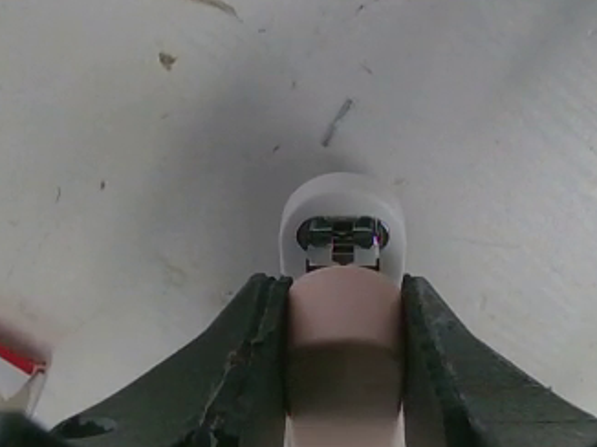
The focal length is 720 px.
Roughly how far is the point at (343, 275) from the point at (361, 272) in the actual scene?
0.003 meters
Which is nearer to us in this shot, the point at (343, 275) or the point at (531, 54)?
The point at (343, 275)
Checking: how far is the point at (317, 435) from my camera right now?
0.131 meters
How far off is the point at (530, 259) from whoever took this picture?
0.168 meters
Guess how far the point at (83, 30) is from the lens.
0.166 meters
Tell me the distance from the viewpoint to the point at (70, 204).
0.181 meters
